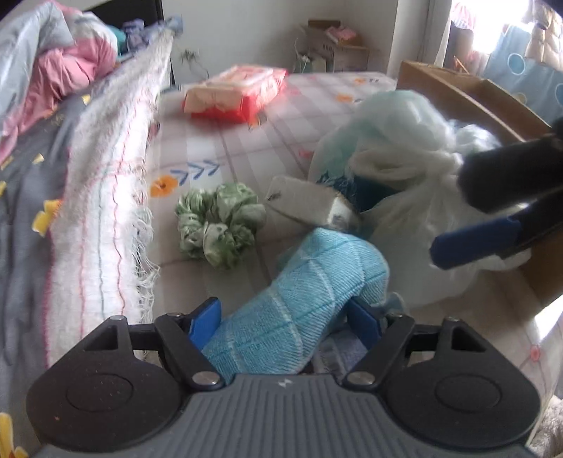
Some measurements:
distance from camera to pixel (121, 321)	8.2 cm.
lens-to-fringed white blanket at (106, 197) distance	17.6 cm.
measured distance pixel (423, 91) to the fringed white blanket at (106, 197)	39.2 cm.
